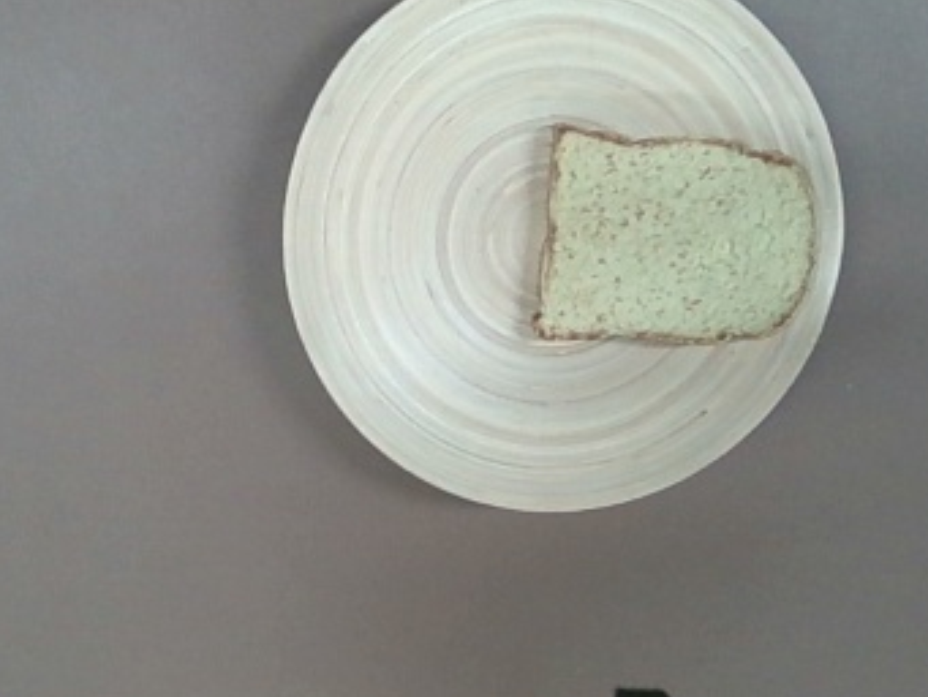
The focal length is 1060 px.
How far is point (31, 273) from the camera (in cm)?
59.7
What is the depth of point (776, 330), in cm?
56.8
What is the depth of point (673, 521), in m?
0.64
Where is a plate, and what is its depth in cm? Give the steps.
Location: (415, 232)
Edge pixels: (312, 353), (816, 101)
Size in pixels = √((816 - 312)² + (353 - 101)²) = 563 px
Actual size ≈ 29.9 cm
Depth = focal length × actual size / size in pixels = 1060 × 29.9 / 563 = 56.3 cm
